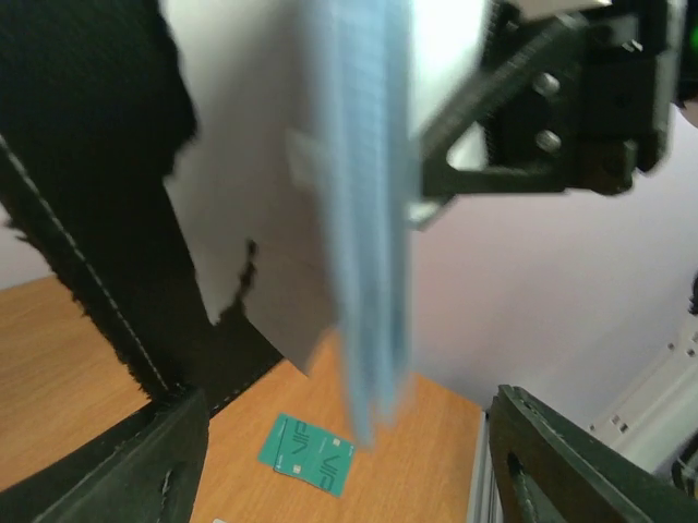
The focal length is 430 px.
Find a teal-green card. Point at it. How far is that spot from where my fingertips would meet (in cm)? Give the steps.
Where the fingertips would meet: at (348, 409), depth: about 9.5 cm
Teal-green card: at (301, 451), depth: about 52.6 cm
Ahead = object depth - fingertip depth = 52.6 - 9.5 = 43.1 cm
Right of the fingertips: about -5.5 cm
Down from the fingertips: about 20.5 cm
Distance = sqrt(ahead^2 + right^2 + down^2) = sqrt(43.1^2 + (-5.5)^2 + 20.5^2) = 48.0 cm
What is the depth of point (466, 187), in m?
0.149
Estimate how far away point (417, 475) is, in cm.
55.1
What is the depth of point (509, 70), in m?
0.143
